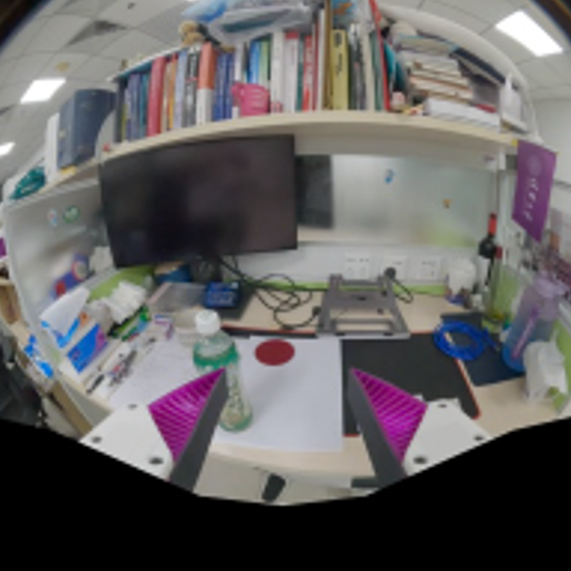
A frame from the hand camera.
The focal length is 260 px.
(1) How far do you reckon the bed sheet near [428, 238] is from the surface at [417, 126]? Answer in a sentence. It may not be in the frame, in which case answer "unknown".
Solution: unknown
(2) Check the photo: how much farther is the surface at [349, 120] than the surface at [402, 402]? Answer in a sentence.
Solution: The surface at [349, 120] sits 29.9 cm further back.
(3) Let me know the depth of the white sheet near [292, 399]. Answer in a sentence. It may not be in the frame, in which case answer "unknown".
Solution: I'd say 44.1 cm.
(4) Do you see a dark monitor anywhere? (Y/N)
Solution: Y
